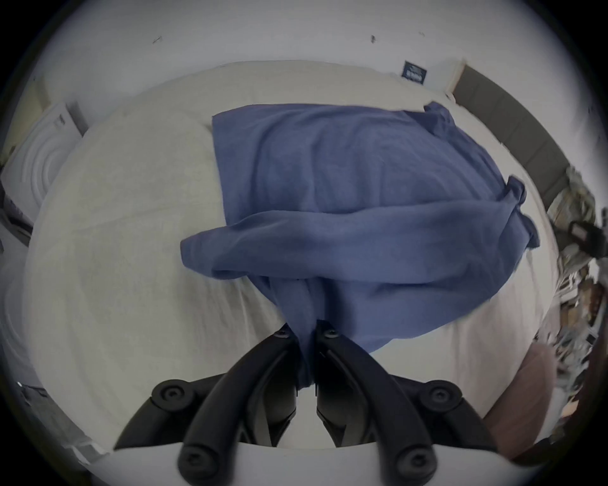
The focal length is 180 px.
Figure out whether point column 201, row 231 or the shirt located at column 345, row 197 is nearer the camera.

point column 201, row 231

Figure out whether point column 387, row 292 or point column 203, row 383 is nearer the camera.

point column 203, row 383

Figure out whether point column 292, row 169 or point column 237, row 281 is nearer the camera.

point column 237, row 281

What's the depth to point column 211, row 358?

10.7 cm

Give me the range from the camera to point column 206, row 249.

12.8 cm

